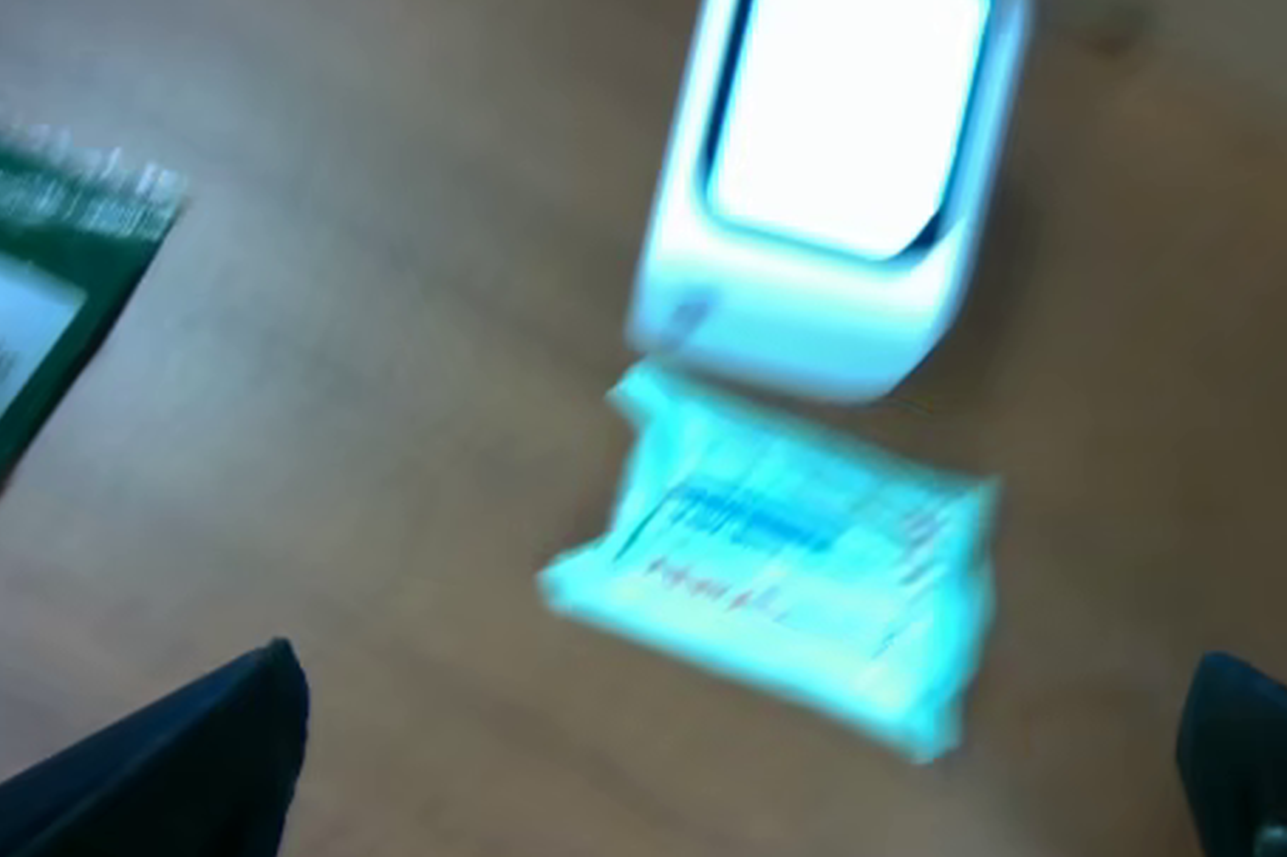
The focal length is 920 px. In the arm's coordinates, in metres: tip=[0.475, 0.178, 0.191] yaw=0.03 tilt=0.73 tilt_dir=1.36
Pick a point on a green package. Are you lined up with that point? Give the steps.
Green package: at (1, 236)
Where the gripper would land if lowered straight down: (610, 642)
Error right in the picture ≈ -0.189 m
Error up in the picture ≈ 0.117 m
Picture right, in the arm's axes = (cos(yaw), sin(yaw)) = (cos(0.03), sin(0.03)) = (1.000, 0.030)
Picture up, in the arm's axes = (-sin(yaw), cos(yaw)) = (-0.030, 1.000)
Move = error right × picture right + error up × picture up = -0.189 × (1.000, 0.030) + 0.117 × (-0.030, 1.000) = (-0.193, 0.111) m
Goal = tip + move = (0.475, 0.178) + (-0.193, 0.111) = (0.282, 0.289) m
Length of the move = √((-0.193)² + 0.111²) = 0.223 m
Lined up (within 0.02 m)? 0.223 ≥ 0.02, so no
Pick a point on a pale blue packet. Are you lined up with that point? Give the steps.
Pale blue packet: at (787, 564)
Where the gripper would land if lowered straight down: (610, 642)
Error right in the picture ≈ 0.056 m
Error up in the picture ≈ 0.024 m
Picture right, in the arm's axes = (cos(yaw), sin(yaw)) = (cos(0.03), sin(0.03)) = (1.000, 0.030)
Picture up, in the arm's axes = (-sin(yaw), cos(yaw)) = (-0.030, 1.000)
Move = error right × picture right + error up × picture up = 0.056 × (1.000, 0.030) + 0.024 × (-0.030, 1.000) = (0.055, 0.026) m
Goal = tip + move = (0.475, 0.178) + (0.055, 0.026) = (0.530, 0.204) m
Length of the move = √(0.055² + 0.026²) = 0.061 m
Lined up (within 0.02 m)? 0.061 ≥ 0.02, so no
